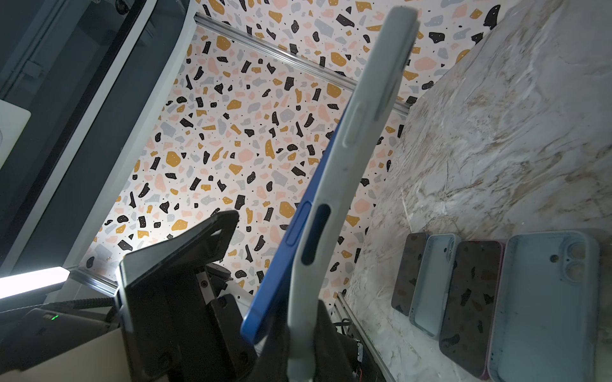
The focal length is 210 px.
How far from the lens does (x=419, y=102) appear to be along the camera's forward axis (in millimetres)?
747

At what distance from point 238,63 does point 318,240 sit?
1.021 metres

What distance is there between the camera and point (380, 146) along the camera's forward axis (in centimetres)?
87.5

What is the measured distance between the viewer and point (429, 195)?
470 millimetres

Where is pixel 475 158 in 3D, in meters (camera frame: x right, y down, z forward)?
(0.305, -0.050, 0.376)

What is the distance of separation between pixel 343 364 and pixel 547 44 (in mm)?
511

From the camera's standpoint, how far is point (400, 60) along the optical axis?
6.5cm

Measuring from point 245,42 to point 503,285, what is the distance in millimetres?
1053

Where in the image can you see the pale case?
[334, 178]

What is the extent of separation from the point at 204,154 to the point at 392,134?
77.3cm

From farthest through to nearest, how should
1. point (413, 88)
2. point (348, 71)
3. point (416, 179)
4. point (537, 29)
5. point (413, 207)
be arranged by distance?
point (348, 71), point (413, 88), point (416, 179), point (413, 207), point (537, 29)

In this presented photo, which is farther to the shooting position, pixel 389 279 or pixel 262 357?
pixel 389 279

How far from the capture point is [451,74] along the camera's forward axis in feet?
1.951

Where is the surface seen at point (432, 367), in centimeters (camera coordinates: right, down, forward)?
(18.1, 23.2, 29.7)

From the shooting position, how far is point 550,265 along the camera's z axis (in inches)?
8.38

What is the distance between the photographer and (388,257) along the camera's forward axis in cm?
54.1

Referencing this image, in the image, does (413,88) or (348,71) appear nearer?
(413,88)

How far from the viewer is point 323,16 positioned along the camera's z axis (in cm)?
68.0
